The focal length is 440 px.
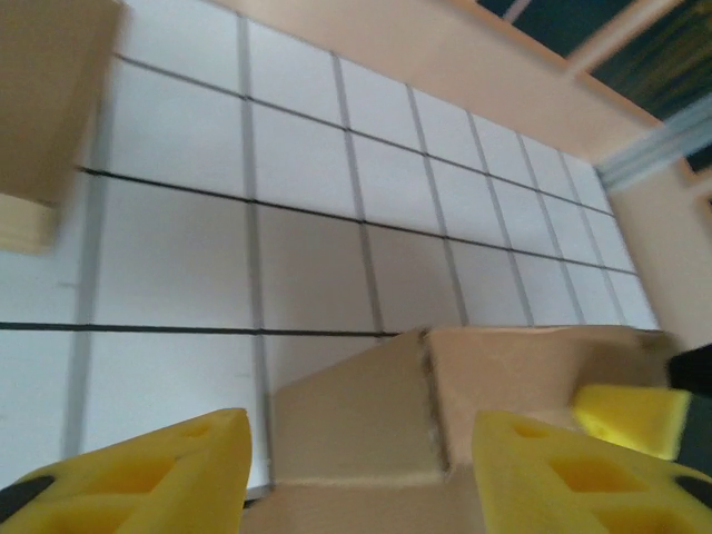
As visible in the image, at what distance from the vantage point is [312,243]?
1.123 ft

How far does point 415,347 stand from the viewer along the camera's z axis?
0.17 m

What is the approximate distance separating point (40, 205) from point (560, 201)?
59.2cm

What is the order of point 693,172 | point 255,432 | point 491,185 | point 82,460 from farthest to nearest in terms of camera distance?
point 693,172
point 491,185
point 255,432
point 82,460

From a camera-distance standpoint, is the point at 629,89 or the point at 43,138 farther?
the point at 629,89

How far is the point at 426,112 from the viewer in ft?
1.66

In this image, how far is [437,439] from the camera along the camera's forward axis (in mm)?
149

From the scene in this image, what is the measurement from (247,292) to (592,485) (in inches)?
9.93

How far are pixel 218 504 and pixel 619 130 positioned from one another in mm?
749

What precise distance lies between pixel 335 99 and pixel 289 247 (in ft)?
0.59

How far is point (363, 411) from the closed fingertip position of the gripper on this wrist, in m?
0.10

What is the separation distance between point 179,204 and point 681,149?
71.0 centimetres

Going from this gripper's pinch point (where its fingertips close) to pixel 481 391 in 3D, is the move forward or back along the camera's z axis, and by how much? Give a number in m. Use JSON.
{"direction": "forward", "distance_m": 0.073}

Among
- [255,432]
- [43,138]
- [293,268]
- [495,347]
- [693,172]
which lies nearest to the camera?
[495,347]

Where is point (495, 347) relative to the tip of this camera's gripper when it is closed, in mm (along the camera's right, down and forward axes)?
(56, -2, 85)

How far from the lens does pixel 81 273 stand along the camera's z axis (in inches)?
9.66

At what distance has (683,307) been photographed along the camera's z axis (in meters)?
0.63

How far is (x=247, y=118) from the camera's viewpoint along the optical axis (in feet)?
1.17

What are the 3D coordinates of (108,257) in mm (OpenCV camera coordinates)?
(-144, -7, 256)

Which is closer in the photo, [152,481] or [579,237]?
[152,481]

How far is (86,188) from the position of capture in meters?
0.27

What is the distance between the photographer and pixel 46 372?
0.22 metres

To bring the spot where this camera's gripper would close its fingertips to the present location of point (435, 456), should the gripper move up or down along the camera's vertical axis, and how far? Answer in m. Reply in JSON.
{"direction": "down", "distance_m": 0.029}

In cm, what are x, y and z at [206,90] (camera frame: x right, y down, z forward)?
(-11.6, -14.0, 34.4)

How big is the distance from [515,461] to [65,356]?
234mm

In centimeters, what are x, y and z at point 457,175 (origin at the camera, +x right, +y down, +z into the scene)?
(11.6, -10.5, 49.1)
